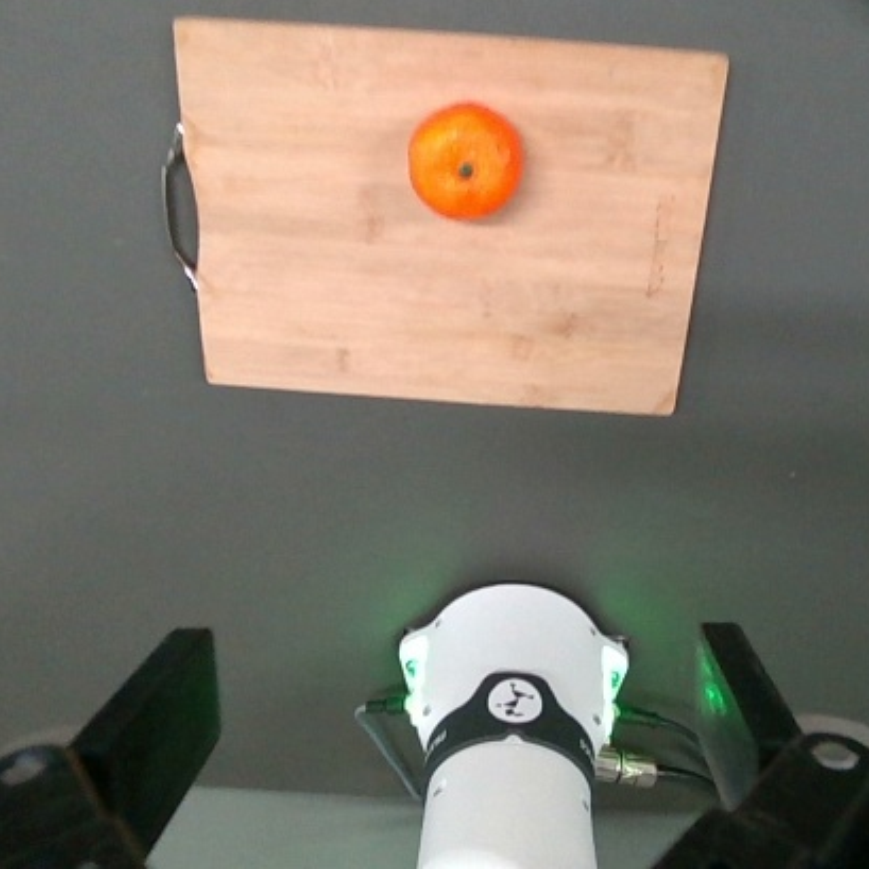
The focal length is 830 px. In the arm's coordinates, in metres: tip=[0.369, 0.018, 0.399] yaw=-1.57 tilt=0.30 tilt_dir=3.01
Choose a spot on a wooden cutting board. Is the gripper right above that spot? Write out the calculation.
Wooden cutting board: at (338, 285)
Where the gripper would land: (518, 235)
Error right in the picture ~ -0.119 m
Error up in the picture ~ -0.032 m
Picture right, in the arm's axes = (cos(yaw), sin(yaw)) = (cos(-1.57), sin(-1.57)) = (0.001, -1.000)
Picture up, in the arm's axes = (-sin(yaw), cos(yaw)) = (1.000, 0.001)
Move = error right * picture right + error up * picture up = -0.119 * (0.001, -1.000) + (-0.032) * (1.000, 0.001) = (-0.032, 0.119) m
New position = tip + move = (0.369, 0.018) + (-0.032, 0.119) = (0.337, 0.137) m
Distance to move = sqrt((-0.032)**2 + 0.119**2) = 0.123 m
Lined up (within 0.02 m)? 0.123 >= 0.02, so no
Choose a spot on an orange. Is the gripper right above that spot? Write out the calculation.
Orange: at (466, 156)
Where the gripper would land: (518, 235)
Error right in the picture ~ -0.027 m
Error up in the picture ~ 0.058 m
Picture right, in the arm's axes = (cos(yaw), sin(yaw)) = (cos(-1.57), sin(-1.57)) = (0.001, -1.000)
Picture up, in the arm's axes = (-sin(yaw), cos(yaw)) = (1.000, 0.001)
Move = error right * picture right + error up * picture up = -0.027 * (0.001, -1.000) + 0.058 * (1.000, 0.001) = (0.058, 0.027) m
New position = tip + move = (0.369, 0.018) + (0.058, 0.027) = (0.427, 0.045) m
Distance to move = sqrt(0.058**2 + 0.027**2) = 0.064 m
Lined up (within 0.02 m)? 0.064 >= 0.02, so no
